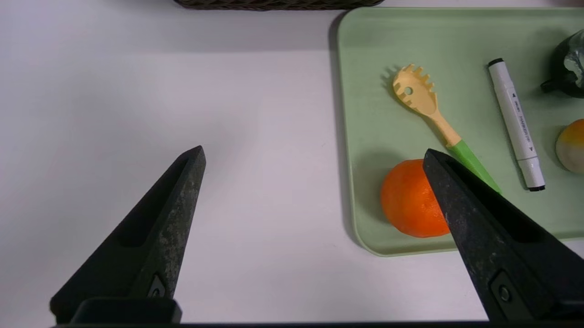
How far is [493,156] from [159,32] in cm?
39.1

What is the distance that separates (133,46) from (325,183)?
0.818 ft

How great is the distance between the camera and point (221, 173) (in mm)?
301

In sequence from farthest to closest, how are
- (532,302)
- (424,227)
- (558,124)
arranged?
(558,124) → (424,227) → (532,302)

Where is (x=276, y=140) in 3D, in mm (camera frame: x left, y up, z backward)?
(16, 27, -310)

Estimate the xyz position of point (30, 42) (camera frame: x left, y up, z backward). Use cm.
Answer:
(26.9, 12.7, -30.0)

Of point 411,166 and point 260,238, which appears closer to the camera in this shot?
point 411,166

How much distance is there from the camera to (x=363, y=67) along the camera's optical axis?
326 mm

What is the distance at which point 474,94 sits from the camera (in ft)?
1.09

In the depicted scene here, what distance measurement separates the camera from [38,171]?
28.6 centimetres

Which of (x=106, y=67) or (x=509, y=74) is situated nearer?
(x=106, y=67)

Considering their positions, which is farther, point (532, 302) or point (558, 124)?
point (558, 124)

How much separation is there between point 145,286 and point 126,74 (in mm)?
299

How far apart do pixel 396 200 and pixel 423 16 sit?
229 millimetres

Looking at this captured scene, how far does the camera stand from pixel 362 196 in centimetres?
30.9

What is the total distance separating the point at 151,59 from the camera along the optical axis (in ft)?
1.01

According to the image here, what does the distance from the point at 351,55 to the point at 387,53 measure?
0.135 feet

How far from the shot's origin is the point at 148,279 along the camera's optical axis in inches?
2.83

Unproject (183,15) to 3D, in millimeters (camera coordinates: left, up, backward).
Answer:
(118, 164, -318)

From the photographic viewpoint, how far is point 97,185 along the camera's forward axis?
0.947 ft

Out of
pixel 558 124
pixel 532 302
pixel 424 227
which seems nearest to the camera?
pixel 532 302

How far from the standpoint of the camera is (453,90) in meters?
0.33

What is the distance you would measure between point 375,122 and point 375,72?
5.7 centimetres
